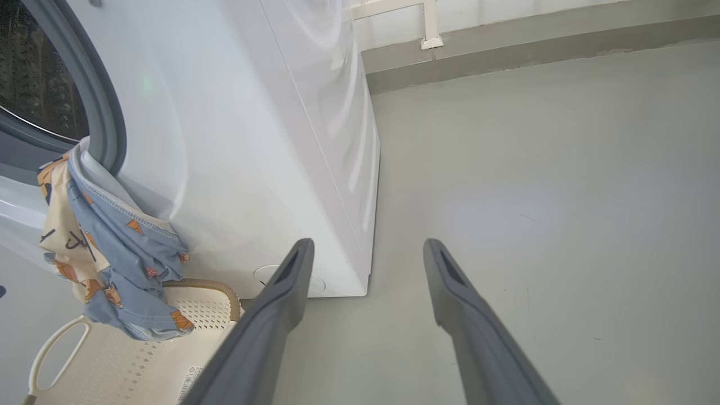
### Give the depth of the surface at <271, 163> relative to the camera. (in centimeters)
24.8 cm

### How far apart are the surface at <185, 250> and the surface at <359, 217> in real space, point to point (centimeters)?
24.1 cm

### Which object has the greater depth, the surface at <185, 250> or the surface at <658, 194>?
the surface at <658, 194>

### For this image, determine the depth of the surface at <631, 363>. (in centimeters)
31.2 cm

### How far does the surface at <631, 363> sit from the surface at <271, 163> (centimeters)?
47.0 cm

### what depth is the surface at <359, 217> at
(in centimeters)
42.9 cm

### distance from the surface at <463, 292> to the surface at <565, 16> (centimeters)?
113.9 cm

